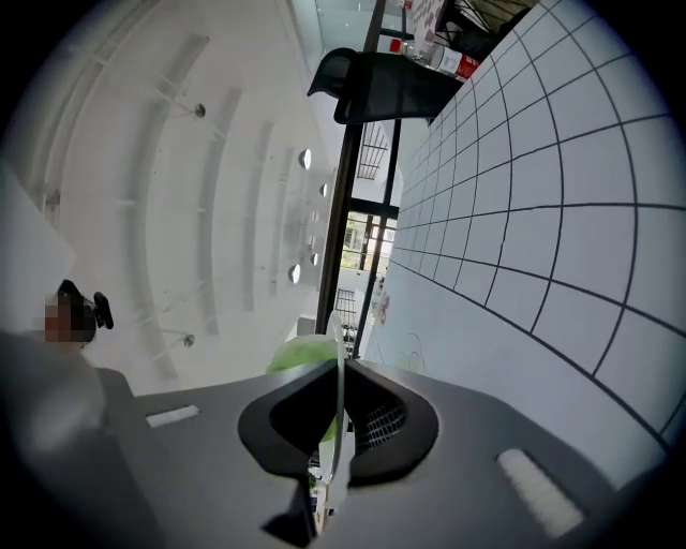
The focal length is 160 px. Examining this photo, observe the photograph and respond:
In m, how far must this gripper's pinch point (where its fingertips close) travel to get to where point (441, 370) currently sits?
0.21

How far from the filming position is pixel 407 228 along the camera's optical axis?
1.576 ft

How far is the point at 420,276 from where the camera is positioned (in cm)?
35.5

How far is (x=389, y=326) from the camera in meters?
0.49

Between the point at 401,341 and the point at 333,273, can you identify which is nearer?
the point at 401,341

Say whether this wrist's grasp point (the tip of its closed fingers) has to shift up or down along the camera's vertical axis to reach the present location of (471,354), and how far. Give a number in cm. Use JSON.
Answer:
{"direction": "down", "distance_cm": 4.6}

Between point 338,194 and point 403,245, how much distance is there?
1.233 feet

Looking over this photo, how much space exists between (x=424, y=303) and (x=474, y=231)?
0.17 metres

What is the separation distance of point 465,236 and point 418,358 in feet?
0.79

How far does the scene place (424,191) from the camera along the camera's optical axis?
0.38 meters

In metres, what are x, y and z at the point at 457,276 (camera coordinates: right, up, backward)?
(0.179, 0.002, -0.229)

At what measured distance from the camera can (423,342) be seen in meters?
0.28

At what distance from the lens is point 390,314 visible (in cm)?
50.5

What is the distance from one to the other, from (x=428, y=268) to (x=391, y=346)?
249mm

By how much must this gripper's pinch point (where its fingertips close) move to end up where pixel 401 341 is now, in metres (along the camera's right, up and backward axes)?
(0.152, -0.110, -0.279)

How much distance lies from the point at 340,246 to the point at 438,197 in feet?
1.57

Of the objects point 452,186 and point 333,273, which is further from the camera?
point 333,273

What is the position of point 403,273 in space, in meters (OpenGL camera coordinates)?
(0.174, 0.010, -0.462)

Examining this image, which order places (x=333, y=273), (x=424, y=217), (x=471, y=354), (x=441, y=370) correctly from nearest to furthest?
(x=471, y=354)
(x=441, y=370)
(x=424, y=217)
(x=333, y=273)

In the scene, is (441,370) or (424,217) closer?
(441,370)

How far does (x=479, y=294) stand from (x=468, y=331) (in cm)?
5.2

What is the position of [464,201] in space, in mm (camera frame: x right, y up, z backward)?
(203, 129, -224)

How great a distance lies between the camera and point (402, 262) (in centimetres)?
48.9

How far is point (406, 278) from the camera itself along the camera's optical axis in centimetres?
43.5

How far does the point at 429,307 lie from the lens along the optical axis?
297 millimetres

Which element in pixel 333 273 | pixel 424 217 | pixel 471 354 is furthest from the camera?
pixel 333 273
